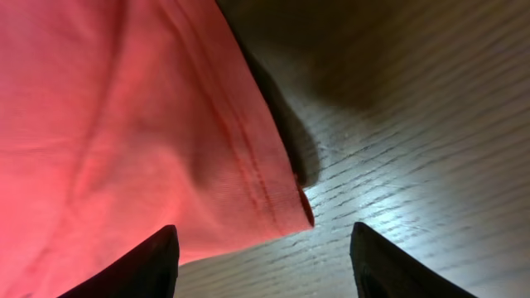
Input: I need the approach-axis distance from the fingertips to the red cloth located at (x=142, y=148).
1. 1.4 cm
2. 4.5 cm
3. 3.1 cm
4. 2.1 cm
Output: 2
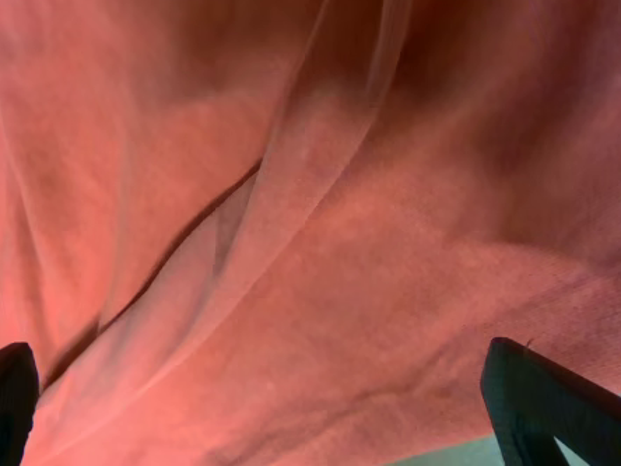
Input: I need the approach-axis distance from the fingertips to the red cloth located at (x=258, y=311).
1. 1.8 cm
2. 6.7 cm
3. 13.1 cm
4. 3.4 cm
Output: 2
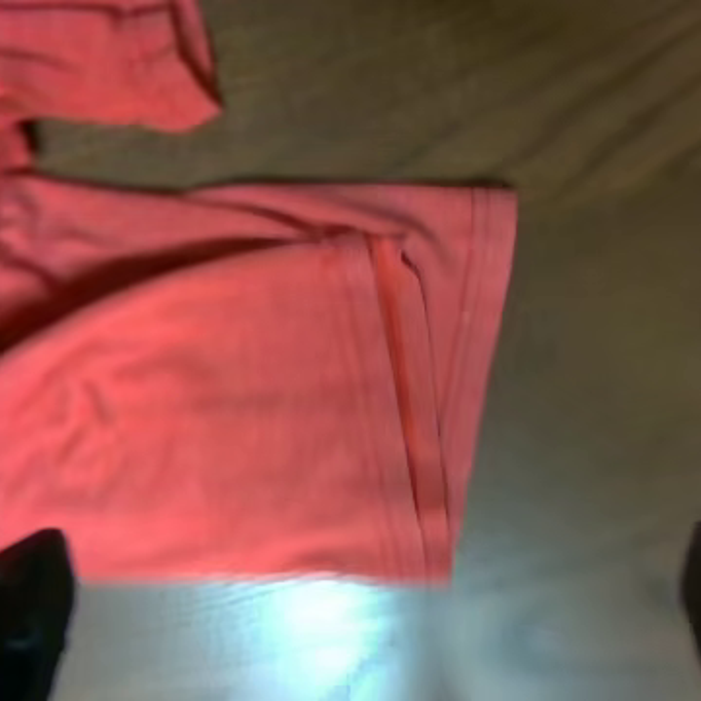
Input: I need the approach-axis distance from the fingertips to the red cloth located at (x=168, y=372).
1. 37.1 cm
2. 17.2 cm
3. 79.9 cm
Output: 2
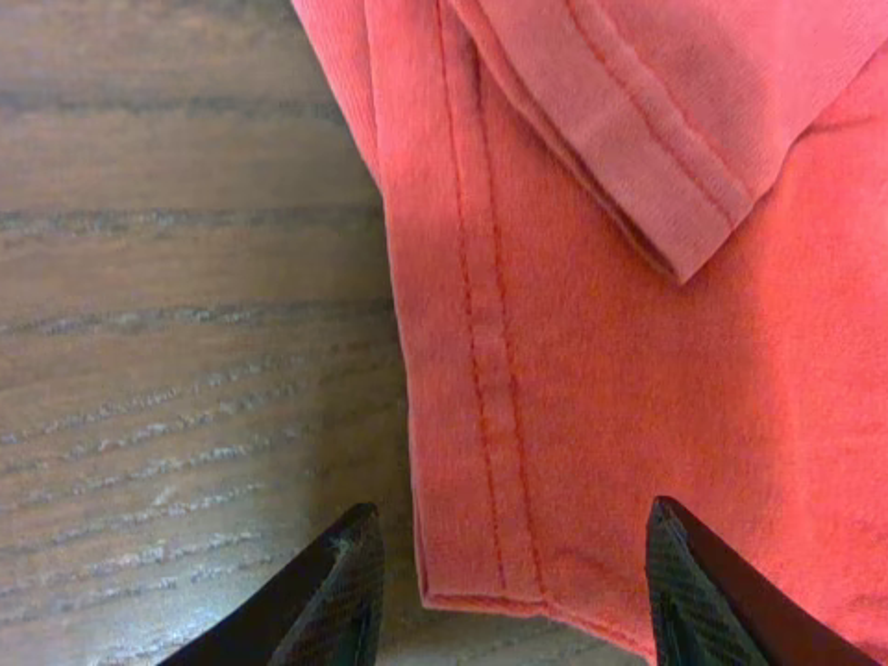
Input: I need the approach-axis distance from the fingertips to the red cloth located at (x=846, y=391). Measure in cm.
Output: 2.0 cm
